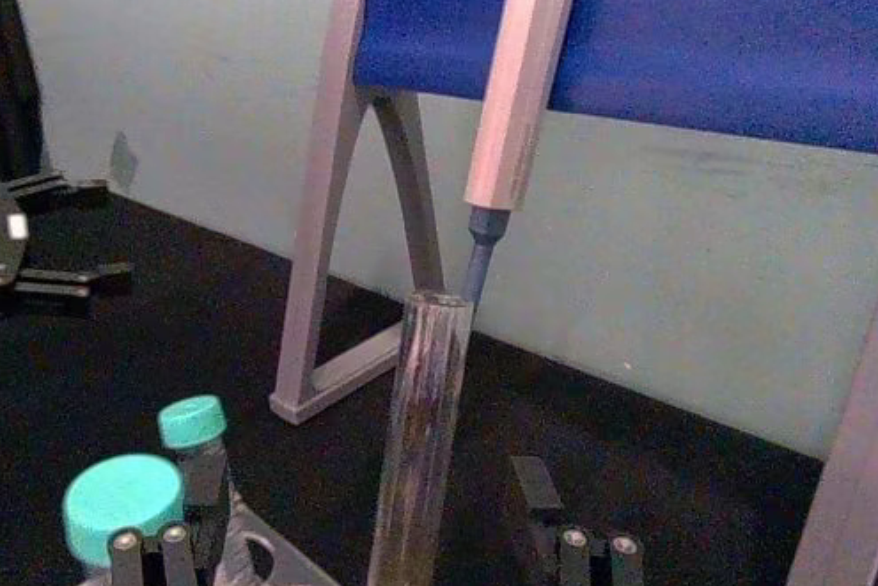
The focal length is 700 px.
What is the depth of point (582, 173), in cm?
44.9
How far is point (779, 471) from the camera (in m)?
0.385
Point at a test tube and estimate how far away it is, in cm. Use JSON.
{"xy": [437, 318], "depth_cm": 17.7}
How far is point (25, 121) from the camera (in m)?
0.975
